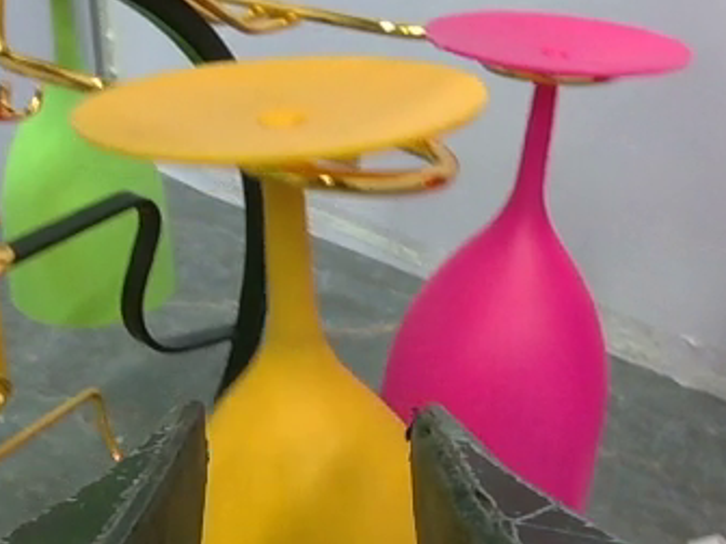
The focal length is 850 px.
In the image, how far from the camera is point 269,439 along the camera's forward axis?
17.4cm

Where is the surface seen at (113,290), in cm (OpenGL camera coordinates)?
(-11.9, -0.9, -39.5)

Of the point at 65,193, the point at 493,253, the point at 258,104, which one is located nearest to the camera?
the point at 258,104

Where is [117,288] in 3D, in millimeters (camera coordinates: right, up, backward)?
(-117, -8, -396)

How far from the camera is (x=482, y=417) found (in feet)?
0.90

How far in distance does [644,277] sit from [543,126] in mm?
319

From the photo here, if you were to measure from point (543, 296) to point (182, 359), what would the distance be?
314 mm

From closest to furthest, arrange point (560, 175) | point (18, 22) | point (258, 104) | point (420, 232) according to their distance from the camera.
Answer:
1. point (258, 104)
2. point (560, 175)
3. point (420, 232)
4. point (18, 22)

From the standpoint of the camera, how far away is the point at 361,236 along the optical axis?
2.191 ft

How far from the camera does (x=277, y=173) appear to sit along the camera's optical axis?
135 millimetres

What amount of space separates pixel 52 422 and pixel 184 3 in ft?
0.99

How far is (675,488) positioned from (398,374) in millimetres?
253

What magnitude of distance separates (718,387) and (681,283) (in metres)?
0.07

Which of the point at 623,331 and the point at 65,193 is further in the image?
the point at 623,331

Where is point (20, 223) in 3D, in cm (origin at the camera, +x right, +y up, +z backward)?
(-15.5, 2.2, -37.5)

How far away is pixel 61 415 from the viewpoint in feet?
1.56

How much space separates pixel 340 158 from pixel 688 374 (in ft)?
1.53

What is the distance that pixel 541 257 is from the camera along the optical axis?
0.28m

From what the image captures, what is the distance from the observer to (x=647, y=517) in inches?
17.50

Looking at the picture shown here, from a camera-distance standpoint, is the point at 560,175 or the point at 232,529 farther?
the point at 560,175

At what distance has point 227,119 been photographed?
0.15 meters

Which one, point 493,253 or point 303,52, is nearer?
point 493,253

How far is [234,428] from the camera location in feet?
0.58
